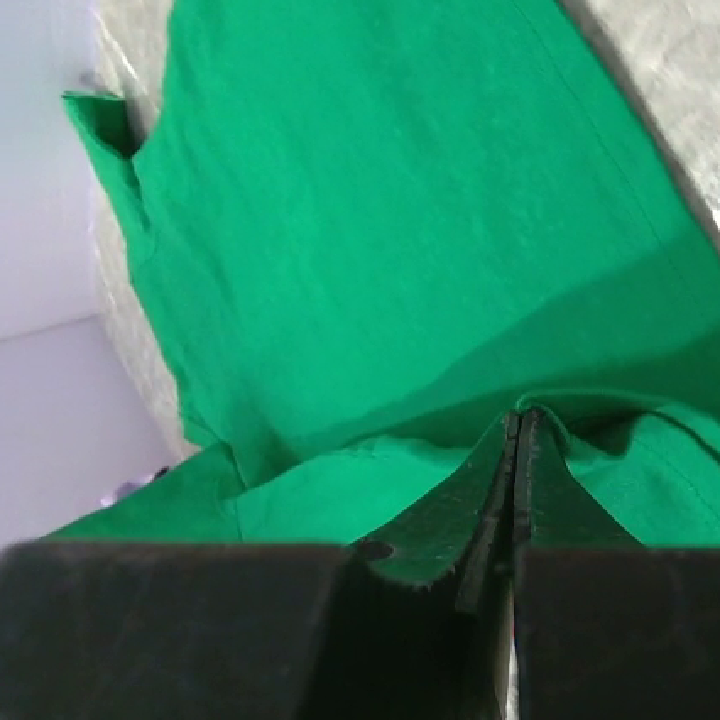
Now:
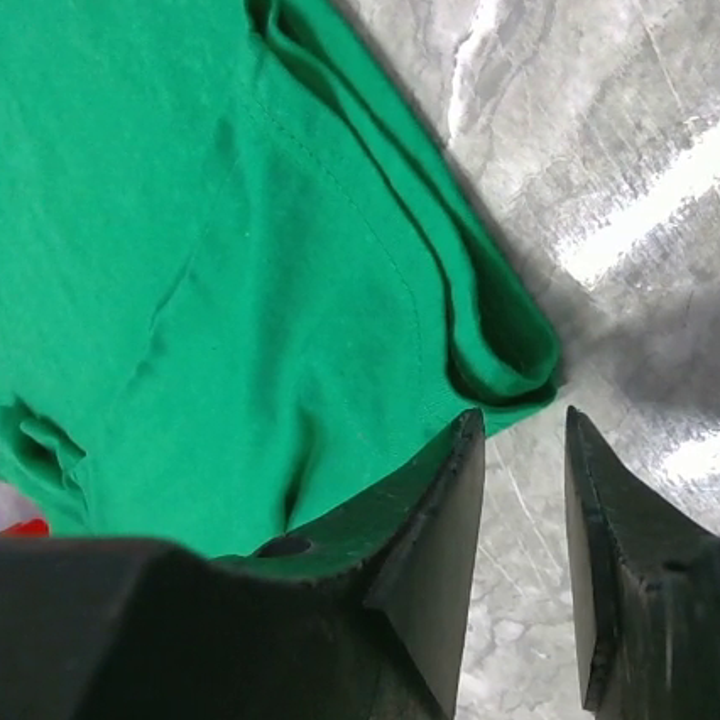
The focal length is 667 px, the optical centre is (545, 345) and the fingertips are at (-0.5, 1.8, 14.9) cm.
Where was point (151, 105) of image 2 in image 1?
[461, 231]
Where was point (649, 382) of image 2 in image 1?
out of view
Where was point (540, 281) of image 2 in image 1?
out of view
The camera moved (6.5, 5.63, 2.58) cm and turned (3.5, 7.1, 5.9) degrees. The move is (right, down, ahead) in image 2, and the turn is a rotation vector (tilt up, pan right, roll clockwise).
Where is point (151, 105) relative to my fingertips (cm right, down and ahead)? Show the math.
In image 1: (461, 231)
Lens distortion: small
Corrected for the turn = (461, 231) rotated by (-3.5, -7.1, -5.9) degrees = (367, 284)
Shift in x = 367 - 151 = 216 px
Pixels from centre = 367 - 545 = -178 px
Depth = (focal length * move right - pixels from centre * move ahead) / shift = (667 * 6.5 - (-178) * 2.58) / 216 = (4335.5 - (-459.24)) / 216 = 4794.74 / 216 = 22.2 cm
Right of the camera ≈ -13.3 cm
Down from the camera ≈ -8.1 cm
From the fingertips = (right, down, depth) - fingertips = (-13.3, -8.1, 22.2) - (-0.5, 1.8, 14.9) = (-12.8, -9.9, 7.3) cm
Between the fingers? no
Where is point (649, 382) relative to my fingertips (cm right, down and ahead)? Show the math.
In image 1: out of view, so can't triangulate
Estimated depth ≈ 14.9 cm
Right of the camera = (x - centre x) * depth / focal length = (649 - 545) * 14.9 / 667 = 2.3 cm
Down from the camera = (y - centre y) * depth / focal length = (382 - 345) * 14.9 / 667 = 0.8 cm
From the fingertips = (right, down, depth) - fingertips = (2.3, 0.8, 14.9) - (-0.5, 1.8, 14.9) = (2.8, -1.0, 0.0) cm
Between the fingers? maybe
